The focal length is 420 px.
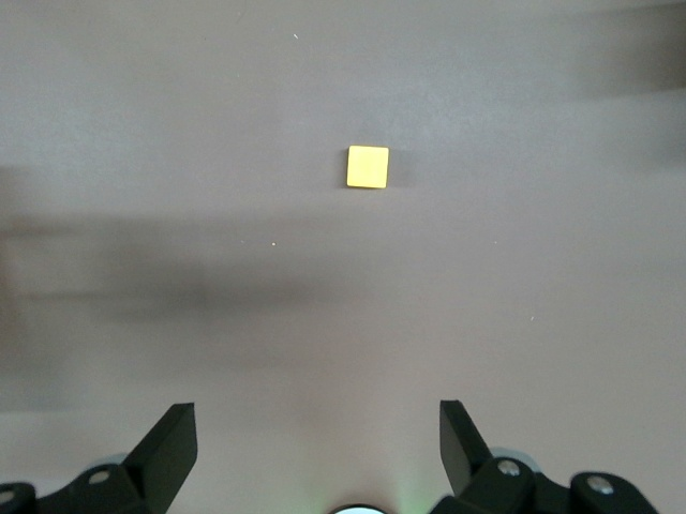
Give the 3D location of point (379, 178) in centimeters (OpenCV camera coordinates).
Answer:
(4.4, -10.4, 53.8)

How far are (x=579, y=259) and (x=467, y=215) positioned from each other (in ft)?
0.563

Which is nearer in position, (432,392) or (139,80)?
(139,80)

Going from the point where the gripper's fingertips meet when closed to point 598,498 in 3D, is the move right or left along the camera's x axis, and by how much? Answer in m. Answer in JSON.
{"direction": "right", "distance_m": 0.067}

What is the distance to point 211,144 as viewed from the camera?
0.563 metres

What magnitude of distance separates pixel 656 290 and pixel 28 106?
2.987 ft

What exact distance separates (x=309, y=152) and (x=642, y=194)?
1.495 feet

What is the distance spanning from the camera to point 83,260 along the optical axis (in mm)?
606

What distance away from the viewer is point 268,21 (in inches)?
20.71

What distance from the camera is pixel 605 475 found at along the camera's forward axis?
99mm

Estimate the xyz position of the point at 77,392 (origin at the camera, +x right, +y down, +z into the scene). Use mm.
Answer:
(-429, 214, 657)

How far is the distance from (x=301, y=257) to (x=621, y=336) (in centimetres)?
48.2

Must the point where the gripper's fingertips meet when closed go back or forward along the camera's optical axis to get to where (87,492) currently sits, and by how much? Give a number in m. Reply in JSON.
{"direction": "back", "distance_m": 0.066}

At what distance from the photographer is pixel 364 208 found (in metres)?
0.576

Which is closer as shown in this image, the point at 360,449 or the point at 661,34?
the point at 661,34

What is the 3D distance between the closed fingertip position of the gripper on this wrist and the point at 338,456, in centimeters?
56.7

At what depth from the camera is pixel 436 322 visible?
2.000 ft

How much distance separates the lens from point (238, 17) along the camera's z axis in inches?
20.71

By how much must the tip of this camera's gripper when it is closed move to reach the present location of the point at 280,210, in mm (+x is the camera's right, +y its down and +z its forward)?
(-81, -127, 417)

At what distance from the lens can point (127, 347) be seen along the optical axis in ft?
2.087

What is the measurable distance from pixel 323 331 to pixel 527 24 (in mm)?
492

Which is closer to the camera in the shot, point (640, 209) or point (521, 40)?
point (521, 40)

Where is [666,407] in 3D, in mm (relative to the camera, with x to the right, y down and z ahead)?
(489, 227, 627)

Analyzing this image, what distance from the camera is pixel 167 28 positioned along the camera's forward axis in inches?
20.91

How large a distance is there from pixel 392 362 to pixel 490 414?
17.7cm
